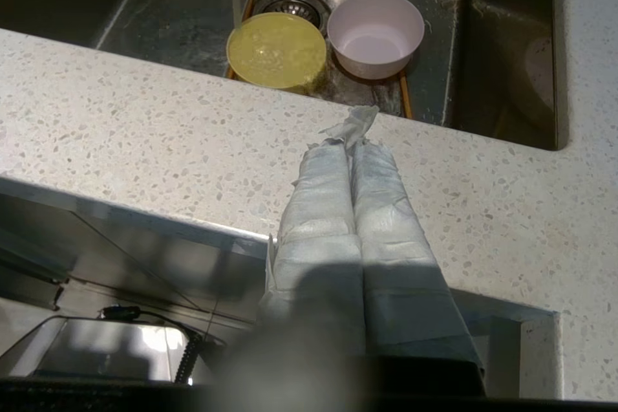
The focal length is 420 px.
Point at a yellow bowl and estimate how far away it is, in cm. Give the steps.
Pixel: (276, 47)
Opposite edges: (228, 42), (325, 58)
Size in the image = √((325 - 228)² + (58 - 42)²) = 98 px
Physical size ≈ 12.2 cm
Distance = focal length · physical size / size in the image = 420 · 12.2 / 98 = 52.3 cm
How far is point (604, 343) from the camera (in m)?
0.21
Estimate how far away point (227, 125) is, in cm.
25.7
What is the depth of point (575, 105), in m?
0.28
